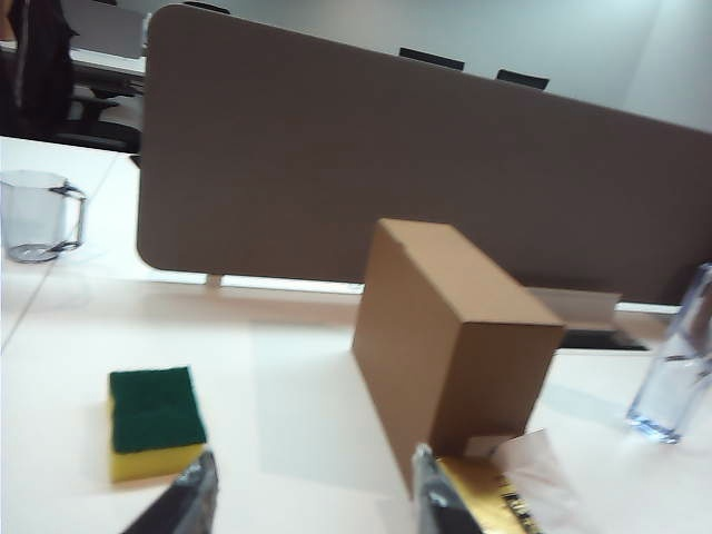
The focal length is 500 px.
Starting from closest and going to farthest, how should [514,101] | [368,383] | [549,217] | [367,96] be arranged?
1. [368,383]
2. [367,96]
3. [514,101]
4. [549,217]

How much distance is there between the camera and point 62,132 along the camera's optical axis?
2520 mm

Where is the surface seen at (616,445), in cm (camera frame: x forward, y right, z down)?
(56.6, 28.0, 19.8)

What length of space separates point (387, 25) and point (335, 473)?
4194 millimetres

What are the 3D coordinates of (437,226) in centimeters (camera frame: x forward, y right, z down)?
(58.4, 8.4, -4.9)

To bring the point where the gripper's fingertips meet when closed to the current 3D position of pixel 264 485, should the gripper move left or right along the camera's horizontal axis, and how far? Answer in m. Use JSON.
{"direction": "left", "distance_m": 0.073}

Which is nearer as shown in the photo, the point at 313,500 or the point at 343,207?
the point at 313,500

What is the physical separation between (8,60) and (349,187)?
2.523 metres

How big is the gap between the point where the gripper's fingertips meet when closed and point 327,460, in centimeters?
38.1

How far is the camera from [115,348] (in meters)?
0.535

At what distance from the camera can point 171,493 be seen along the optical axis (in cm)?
8.4

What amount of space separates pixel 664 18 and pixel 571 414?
4.546 meters

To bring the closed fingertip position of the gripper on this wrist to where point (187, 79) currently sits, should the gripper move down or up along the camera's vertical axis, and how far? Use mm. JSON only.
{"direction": "up", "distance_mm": 253}

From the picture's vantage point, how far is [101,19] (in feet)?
11.143

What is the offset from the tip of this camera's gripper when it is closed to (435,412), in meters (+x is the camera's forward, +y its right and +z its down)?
(0.302, 0.064, 0.075)

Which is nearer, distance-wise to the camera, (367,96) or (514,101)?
(367,96)

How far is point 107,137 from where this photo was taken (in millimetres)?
2586

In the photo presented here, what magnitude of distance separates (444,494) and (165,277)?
0.687 meters

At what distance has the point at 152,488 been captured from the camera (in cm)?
38.6

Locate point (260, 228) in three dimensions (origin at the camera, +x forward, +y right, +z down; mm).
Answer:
(677, -140, -53)

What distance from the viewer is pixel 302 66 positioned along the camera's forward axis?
60.0cm

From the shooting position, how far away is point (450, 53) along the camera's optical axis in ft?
13.644

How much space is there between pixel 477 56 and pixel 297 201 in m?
4.006

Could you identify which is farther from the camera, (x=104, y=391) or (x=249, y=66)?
(x=249, y=66)

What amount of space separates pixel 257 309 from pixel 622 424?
1.561 feet

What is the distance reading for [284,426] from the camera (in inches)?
18.88

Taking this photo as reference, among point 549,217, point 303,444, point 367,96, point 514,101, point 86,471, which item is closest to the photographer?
point 86,471
